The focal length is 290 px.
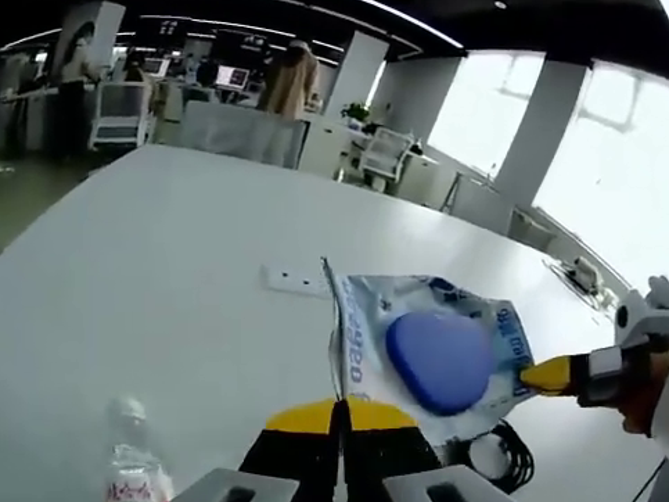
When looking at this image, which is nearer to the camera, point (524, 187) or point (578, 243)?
point (578, 243)

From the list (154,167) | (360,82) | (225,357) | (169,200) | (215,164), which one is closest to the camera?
(225,357)

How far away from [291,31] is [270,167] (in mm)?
5901

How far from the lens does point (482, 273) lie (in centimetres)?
70.6

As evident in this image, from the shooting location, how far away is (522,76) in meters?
2.50

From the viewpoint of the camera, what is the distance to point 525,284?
0.77 metres

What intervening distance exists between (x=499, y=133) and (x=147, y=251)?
3.60m

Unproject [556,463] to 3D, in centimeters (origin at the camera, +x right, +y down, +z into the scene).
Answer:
(30.6, 28.7, 23.0)

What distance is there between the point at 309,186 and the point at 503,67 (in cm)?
375.6

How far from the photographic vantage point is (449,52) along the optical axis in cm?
383.7

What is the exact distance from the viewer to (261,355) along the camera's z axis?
28.7cm

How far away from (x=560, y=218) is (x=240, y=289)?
106.89 inches

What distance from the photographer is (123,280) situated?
0.30 m

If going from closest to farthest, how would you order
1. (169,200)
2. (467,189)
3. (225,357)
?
1. (225,357)
2. (169,200)
3. (467,189)

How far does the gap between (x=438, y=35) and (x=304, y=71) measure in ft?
8.47

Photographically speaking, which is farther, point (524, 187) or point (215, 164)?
point (524, 187)

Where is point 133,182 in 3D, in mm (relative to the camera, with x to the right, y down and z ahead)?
(-441, -158, 521)

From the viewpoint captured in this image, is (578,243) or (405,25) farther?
(405,25)

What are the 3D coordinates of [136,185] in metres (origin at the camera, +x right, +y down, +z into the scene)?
(-0.425, -0.148, 0.513)

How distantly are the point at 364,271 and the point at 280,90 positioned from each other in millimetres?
2335

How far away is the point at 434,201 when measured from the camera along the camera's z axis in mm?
3511

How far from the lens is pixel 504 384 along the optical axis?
194 mm

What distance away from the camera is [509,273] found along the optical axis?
79.5 cm
